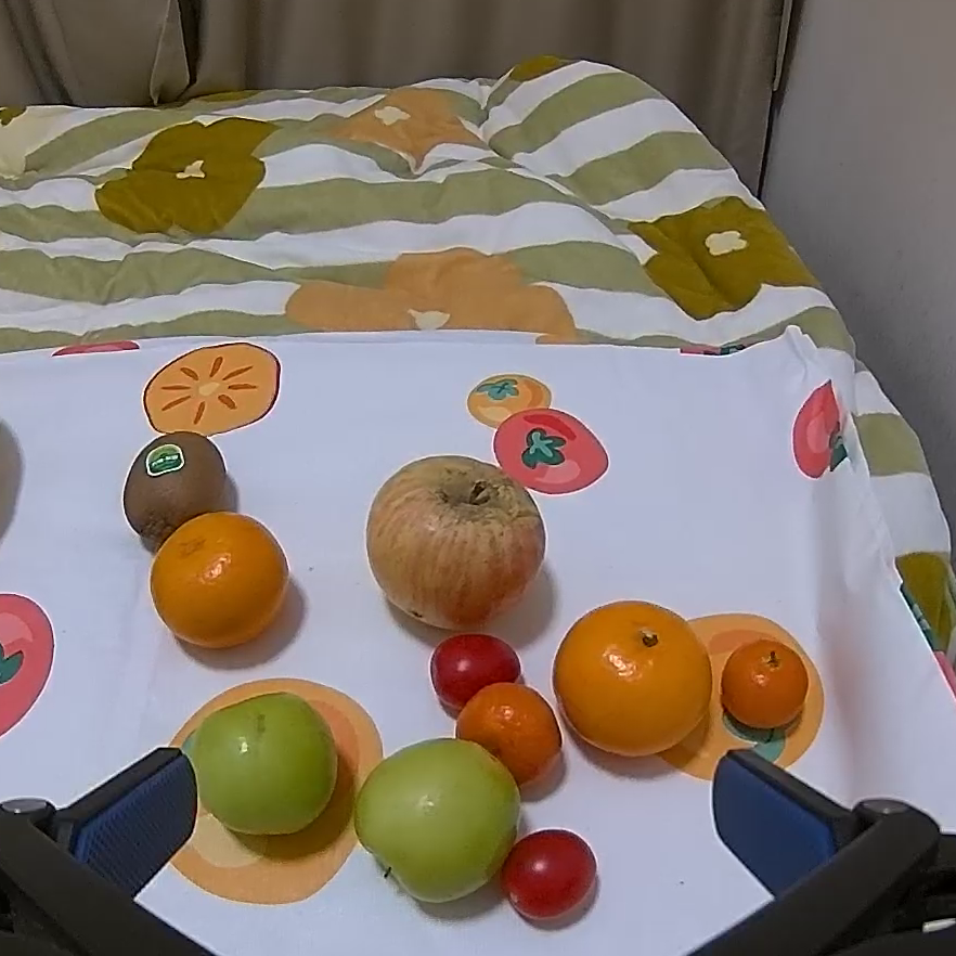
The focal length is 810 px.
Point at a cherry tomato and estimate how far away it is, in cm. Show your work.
Position in the image: (474, 667)
Endpoints: (433, 687), (508, 646)
Apparent size = √((508 − 433)² + (687 − 646)²) = 85 px
Real size ≈ 3.4 cm
Depth = focal length × real size ÷ apparent size = 810 × 3.4 ÷ 85 = 32.4 cm
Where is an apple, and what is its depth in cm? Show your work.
Position in the image: (454, 539)
Endpoints: (381, 487), (523, 594)
Apparent size = √((523 − 381)² + (594 − 487)²) = 178 px
Real size ≈ 7.1 cm
Depth = focal length × real size ÷ apparent size = 810 × 7.1 ÷ 178 = 32.3 cm
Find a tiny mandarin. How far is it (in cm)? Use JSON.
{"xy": [763, 683], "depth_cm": 30.7}
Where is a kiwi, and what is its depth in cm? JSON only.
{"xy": [172, 482], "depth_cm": 35.5}
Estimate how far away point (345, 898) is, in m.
0.28
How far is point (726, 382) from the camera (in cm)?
46.4
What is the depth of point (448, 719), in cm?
32.6
